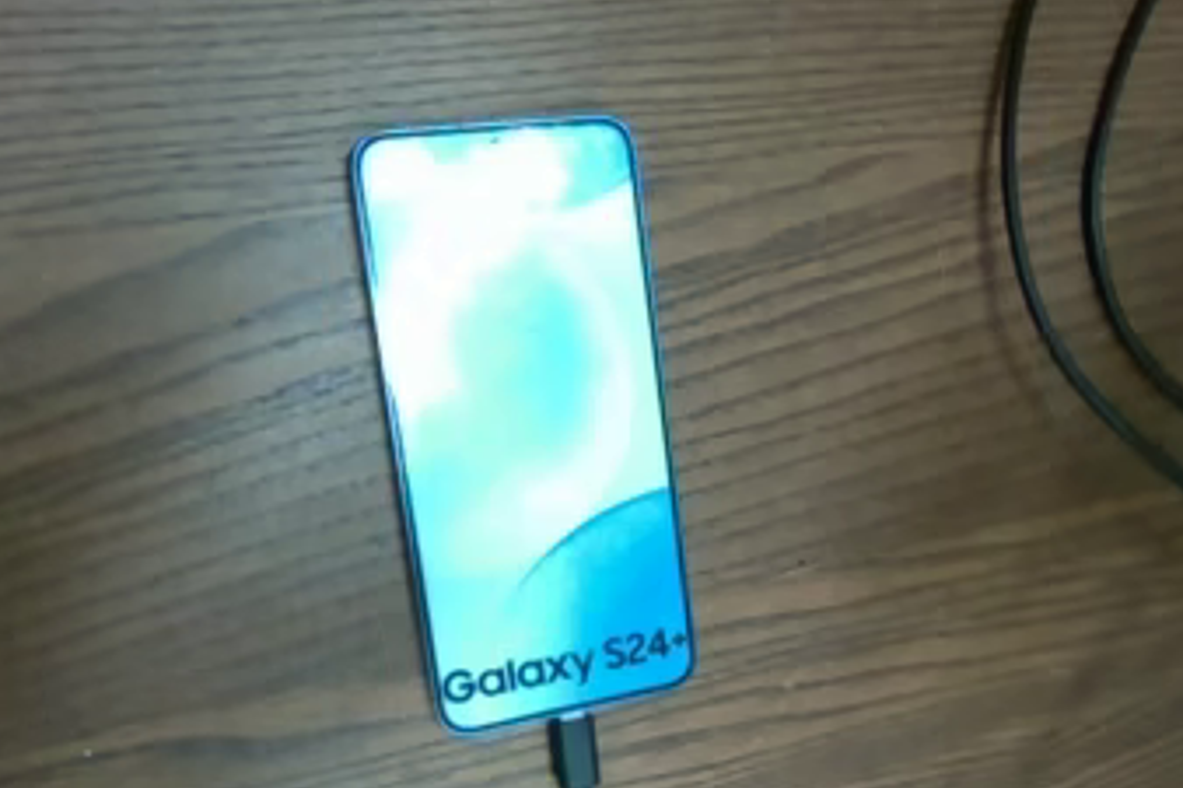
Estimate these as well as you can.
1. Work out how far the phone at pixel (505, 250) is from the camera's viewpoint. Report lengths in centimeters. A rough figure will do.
30 centimeters
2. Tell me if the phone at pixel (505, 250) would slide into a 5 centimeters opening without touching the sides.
no
